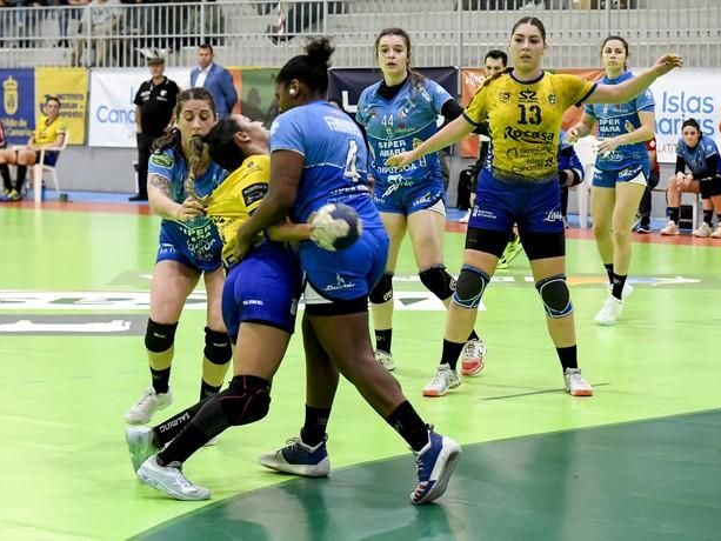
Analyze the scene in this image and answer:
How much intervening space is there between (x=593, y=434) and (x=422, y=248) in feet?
6.80

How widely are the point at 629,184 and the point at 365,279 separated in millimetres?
5884

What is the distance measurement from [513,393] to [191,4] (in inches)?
728

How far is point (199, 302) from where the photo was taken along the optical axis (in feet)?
38.3

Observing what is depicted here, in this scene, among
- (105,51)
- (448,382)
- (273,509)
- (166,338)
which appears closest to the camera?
(273,509)

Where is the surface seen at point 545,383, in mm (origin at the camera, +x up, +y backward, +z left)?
(-684, -8308, -1113)

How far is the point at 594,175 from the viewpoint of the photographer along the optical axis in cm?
1135

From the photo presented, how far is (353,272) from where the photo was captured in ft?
18.1

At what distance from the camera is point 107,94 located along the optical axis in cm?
2567

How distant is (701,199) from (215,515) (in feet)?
47.2

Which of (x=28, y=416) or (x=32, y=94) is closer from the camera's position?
(x=28, y=416)

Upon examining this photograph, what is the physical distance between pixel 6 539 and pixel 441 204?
435 cm

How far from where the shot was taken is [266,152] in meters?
5.85

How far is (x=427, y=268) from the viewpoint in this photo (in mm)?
8600

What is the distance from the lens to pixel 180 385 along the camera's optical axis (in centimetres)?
819

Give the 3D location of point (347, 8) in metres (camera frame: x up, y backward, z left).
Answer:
(4.46, -23.50, 0.22)

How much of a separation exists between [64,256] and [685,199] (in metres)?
9.40

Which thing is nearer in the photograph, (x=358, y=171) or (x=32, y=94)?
(x=358, y=171)

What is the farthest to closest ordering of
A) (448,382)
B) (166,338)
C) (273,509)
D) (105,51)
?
1. (105,51)
2. (448,382)
3. (166,338)
4. (273,509)

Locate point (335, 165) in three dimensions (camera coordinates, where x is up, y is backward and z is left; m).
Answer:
(0.42, -5.56, 0.10)

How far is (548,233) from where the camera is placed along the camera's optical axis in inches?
305

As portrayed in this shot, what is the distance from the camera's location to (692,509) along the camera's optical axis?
5.53 metres
